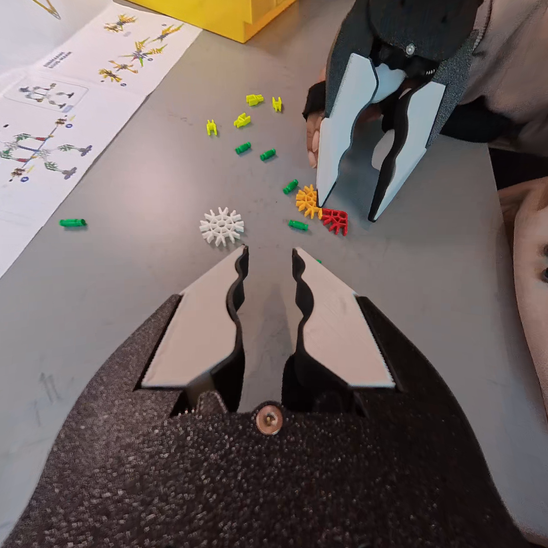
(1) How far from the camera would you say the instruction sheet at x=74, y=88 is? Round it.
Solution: I'd say 11 inches.
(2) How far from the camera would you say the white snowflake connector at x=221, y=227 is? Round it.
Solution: I'd say 8 inches.
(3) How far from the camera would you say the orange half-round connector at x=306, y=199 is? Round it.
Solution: I'd say 9 inches.
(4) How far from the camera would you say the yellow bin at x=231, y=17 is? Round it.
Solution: I'd say 12 inches.
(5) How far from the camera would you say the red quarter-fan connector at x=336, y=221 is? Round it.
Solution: I'd say 9 inches.
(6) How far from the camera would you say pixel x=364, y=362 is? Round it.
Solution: I'd say 3 inches.
